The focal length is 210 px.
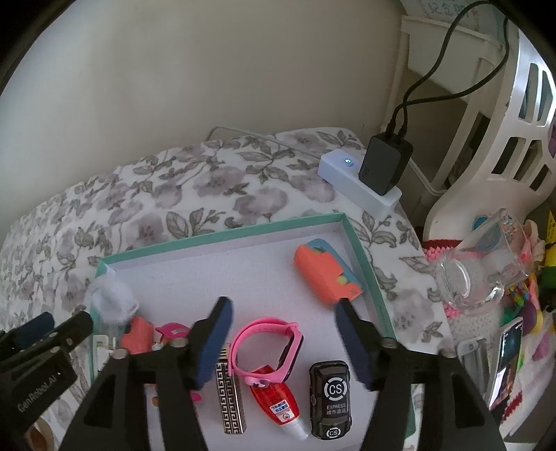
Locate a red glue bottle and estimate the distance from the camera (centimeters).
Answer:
[278, 399], 13.1 centimeters

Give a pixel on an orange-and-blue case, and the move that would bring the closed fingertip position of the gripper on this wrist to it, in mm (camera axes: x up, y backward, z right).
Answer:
(323,274), offset (10, -57, 36)

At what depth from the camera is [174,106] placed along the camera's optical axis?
301 millimetres

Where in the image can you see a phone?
(504, 357)

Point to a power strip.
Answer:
(358, 180)

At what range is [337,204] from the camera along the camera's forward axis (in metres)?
0.26

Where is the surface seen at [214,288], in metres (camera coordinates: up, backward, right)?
(-0.043, -0.200, -0.066)

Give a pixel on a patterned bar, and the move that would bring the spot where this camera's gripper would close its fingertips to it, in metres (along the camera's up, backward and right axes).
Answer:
[231, 396], offset (-0.080, -0.002, -0.040)

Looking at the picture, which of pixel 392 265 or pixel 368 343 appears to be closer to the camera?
pixel 368 343

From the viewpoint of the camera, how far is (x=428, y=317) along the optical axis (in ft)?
0.59

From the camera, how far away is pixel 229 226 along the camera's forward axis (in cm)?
23.9

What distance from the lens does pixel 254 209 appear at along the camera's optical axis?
0.26m

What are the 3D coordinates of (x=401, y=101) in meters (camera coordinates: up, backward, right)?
(0.290, -0.310, 0.242)

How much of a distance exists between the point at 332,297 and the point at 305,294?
3.0 centimetres

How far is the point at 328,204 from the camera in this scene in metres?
0.26

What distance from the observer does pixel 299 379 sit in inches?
6.13

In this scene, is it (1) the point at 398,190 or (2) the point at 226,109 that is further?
(2) the point at 226,109

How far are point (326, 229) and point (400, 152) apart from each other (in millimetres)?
115

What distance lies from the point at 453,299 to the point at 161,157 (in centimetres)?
50.5

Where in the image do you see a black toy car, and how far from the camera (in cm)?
(330,399), 12.3 cm

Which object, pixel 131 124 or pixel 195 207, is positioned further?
pixel 131 124

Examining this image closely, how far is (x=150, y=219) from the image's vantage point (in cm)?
24.3

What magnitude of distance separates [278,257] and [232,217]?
0.254ft
